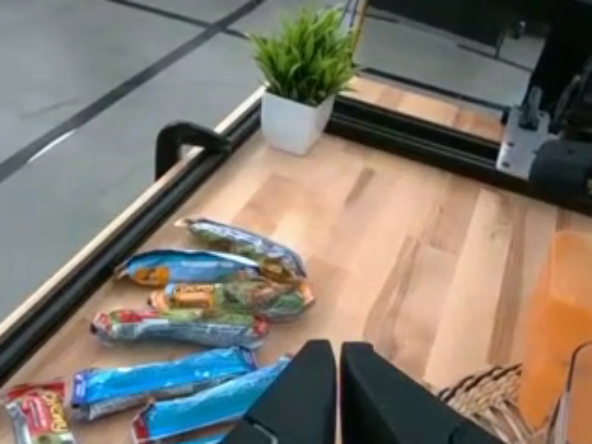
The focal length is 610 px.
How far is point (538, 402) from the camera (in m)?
0.445
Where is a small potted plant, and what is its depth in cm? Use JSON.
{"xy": [303, 56], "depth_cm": 62.9}
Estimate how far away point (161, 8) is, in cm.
312.7
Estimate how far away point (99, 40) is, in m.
2.764
